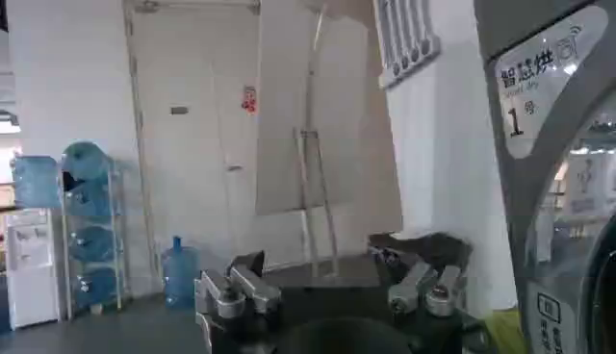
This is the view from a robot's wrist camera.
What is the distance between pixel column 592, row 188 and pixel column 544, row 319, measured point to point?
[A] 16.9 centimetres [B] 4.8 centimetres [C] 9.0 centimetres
[A]
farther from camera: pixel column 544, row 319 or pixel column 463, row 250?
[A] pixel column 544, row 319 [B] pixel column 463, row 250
[B]
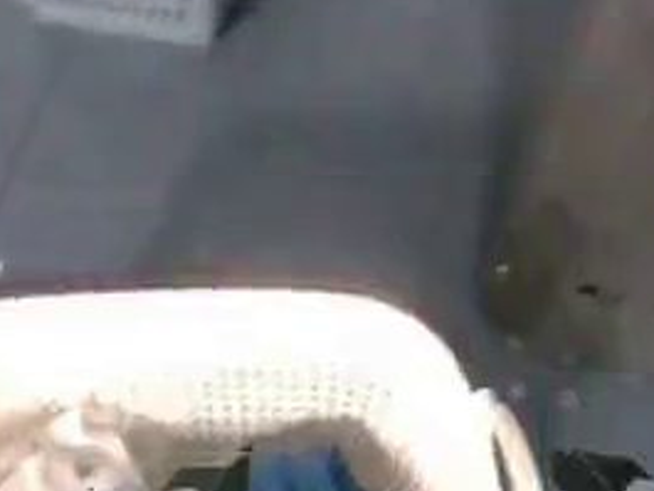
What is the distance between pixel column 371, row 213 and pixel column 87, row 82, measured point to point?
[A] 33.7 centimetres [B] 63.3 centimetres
[A]
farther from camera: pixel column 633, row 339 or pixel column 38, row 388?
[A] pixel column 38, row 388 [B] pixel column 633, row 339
[B]
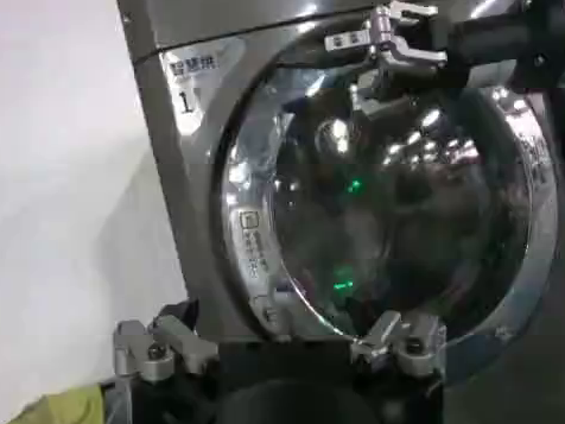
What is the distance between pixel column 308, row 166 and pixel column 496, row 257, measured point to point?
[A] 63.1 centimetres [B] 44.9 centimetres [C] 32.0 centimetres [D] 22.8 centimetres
[C]
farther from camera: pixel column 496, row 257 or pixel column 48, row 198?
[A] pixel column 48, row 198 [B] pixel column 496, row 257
[A]
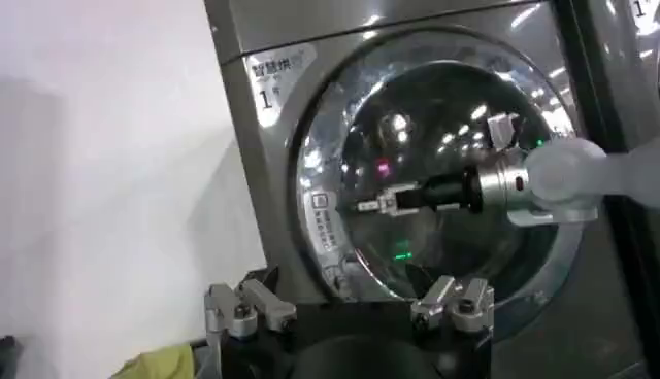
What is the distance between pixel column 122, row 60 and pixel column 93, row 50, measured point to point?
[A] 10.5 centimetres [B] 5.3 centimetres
[A]
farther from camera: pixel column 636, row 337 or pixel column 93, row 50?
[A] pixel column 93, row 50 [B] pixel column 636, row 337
[A]
